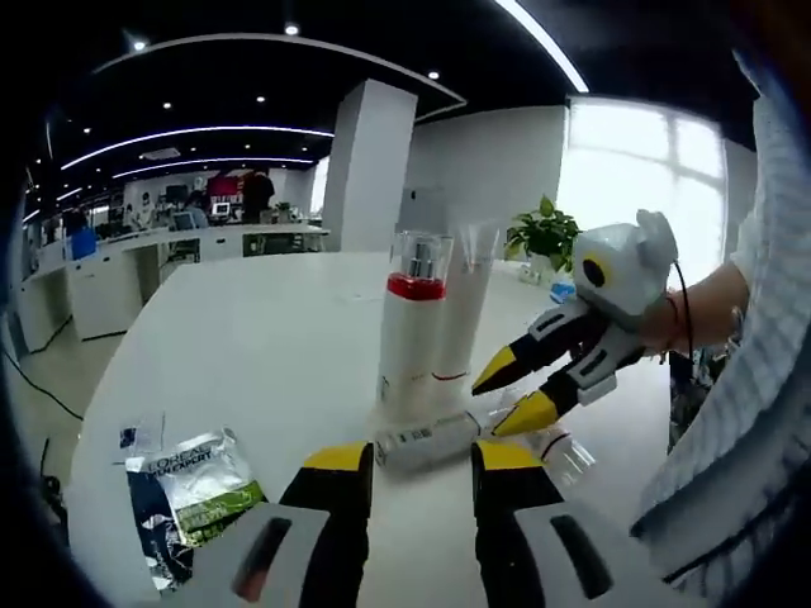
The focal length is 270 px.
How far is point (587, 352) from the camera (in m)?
0.172
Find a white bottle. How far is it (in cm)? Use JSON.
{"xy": [415, 285], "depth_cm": 19.4}
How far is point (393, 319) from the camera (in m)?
0.207
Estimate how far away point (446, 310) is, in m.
0.230
